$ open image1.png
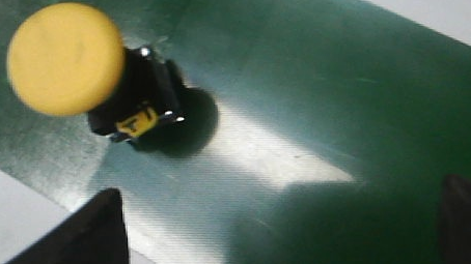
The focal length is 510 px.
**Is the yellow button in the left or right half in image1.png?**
Left.

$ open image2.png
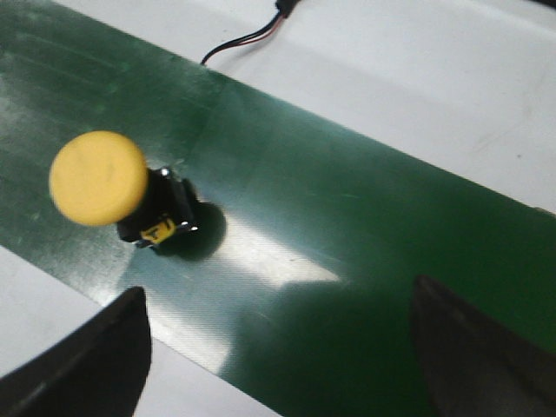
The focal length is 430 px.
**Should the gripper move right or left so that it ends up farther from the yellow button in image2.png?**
Right.

